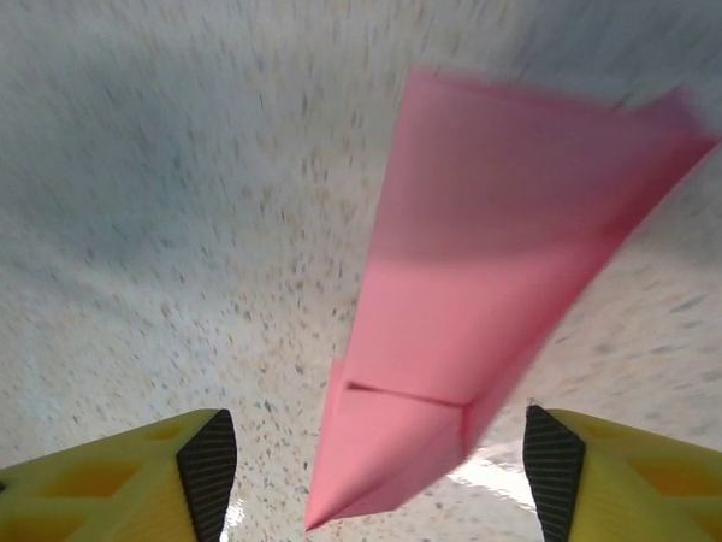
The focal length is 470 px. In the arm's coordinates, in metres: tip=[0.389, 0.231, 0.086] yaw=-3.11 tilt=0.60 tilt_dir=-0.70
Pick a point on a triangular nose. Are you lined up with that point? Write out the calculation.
Triangular nose: at (380, 439)
Spot straight below the gripper: (475, 349)
Gap right in the image ≈ -0.036 m
Gap up in the image ≈ -0.038 m
Image right, in the arm's axes = (cos(yaw), sin(yaw)) = (cos(-3.11), sin(-3.11)) = (-1.000, -0.032)
Image up, in the arm's axes = (-sin(yaw), cos(yaw)) = (0.032, -1.000)
Move = gap right · image right + gap up · image up = -0.036 · (-1.000, -0.032) + (-0.038) · (0.032, -1.000) = (0.035, 0.039) m
New position = tip + move = (0.389, 0.231) + (0.035, 0.039) = (0.424, 0.270) m
Length of the move = √(0.035² + 0.039²) = 0.052 m
Lined up (within 0.02 m)? 0.052 ≥ 0.02, so no
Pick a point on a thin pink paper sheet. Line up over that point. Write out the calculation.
Thin pink paper sheet: at (518, 187)
Spot straight below the gripper: (475, 349)
Gap right in the image ≈ 0.015 m
Gap up in the image ≈ 0.052 m
Image right, in the arm's axes = (cos(yaw), sin(yaw)) = (cos(-3.11), sin(-3.11)) = (-1.000, -0.032)
Image up, in the arm's axes = (-sin(yaw), cos(yaw)) = (0.032, -1.000)
Move = gap right · image right + gap up · image up = 0.015 · (-1.000, -0.032) + 0.052 · (0.032, -1.000) = (-0.013, -0.052) m
New position = tip + move = (0.389, 0.231) + (-0.013, -0.052) = (0.376, 0.179) m
Length of the move = √((-0.013)² + (-0.052)²) = 0.054 m
Lined up to begin with (within 0.02 m)? 0.054 ≥ 0.02, so no
